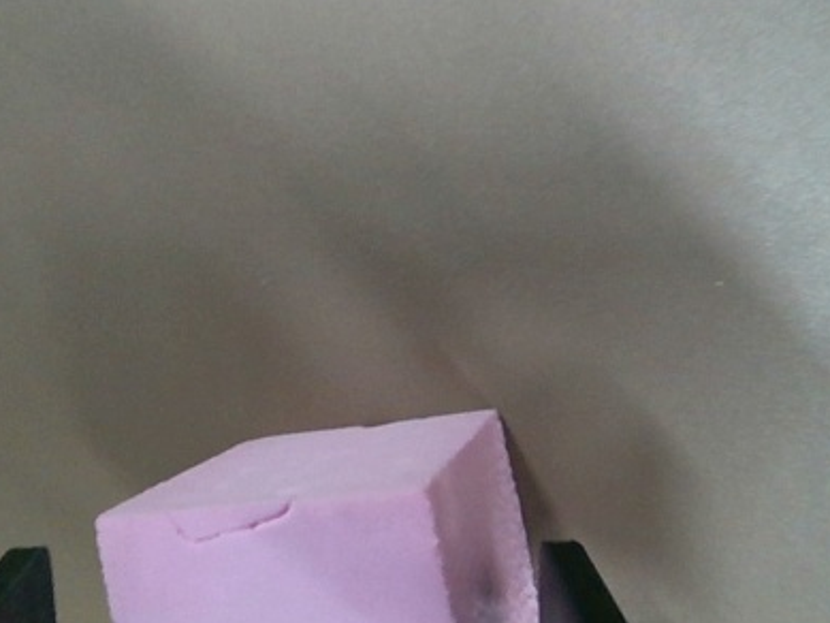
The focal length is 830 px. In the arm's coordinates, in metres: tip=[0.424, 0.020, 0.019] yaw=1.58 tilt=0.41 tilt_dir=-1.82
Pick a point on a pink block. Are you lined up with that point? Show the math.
Pink block: at (321, 594)
Where the gripper would land: (298, 557)
Gap right in the picture ≈ 0.020 m
Gap up in the picture ≈ 0.010 m (measured parallel to the ground, though from here the point appears below the landing spot)
Picture right, in the arm's axes = (cos(yaw), sin(yaw)) = (cos(1.58), sin(1.58)) = (-0.009, 1.000)
Picture up, in the arm's axes = (-sin(yaw), cos(yaw)) = (-1.000, -0.009)
Move = gap right × picture right + gap up × picture up = 0.020 × (-0.009, 1.000) + 0.010 × (-1.000, -0.009) = (-0.010, 0.020) m
Goal = tip + move = (0.424, 0.020) + (-0.010, 0.020) = (0.414, 0.040) m
Length of the move = √((-0.010)² + 0.020²) = 0.022 m
Lined up (within 0.02 m)? 0.022 ≥ 0.02, so no
